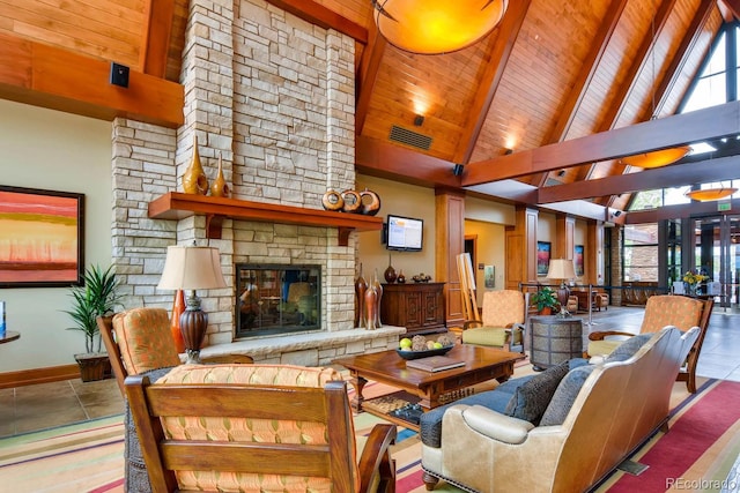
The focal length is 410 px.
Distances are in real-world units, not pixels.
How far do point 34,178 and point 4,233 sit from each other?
62cm

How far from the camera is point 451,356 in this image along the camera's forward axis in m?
3.60

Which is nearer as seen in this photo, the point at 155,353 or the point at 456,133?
the point at 155,353

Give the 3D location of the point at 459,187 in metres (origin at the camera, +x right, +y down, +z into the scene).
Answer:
(1.80, -1.18, 8.28)

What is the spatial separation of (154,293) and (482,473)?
410 cm

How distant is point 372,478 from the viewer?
4.26 feet

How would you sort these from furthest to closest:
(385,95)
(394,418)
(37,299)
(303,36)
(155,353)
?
(385,95)
(303,36)
(37,299)
(394,418)
(155,353)

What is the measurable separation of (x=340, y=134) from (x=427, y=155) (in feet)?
8.16

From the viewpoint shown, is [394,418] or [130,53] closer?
[394,418]

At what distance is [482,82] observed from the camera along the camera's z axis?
7.51 metres

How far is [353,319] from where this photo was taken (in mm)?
5773

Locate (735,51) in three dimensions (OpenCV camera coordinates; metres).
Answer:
(9.57, -5.11, 10.80)

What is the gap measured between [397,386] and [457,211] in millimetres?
6150

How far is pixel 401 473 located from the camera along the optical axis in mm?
2424

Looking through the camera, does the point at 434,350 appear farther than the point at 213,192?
No

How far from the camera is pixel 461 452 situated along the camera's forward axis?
204 cm

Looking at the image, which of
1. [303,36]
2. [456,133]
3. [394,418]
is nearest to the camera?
[394,418]

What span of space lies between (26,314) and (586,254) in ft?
45.8

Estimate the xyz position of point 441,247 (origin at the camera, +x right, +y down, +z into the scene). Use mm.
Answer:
(1445, 24, 8391)

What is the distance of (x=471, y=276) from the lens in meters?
7.22

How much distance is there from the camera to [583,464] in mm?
1891

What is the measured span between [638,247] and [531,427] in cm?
1491

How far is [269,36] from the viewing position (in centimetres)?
515
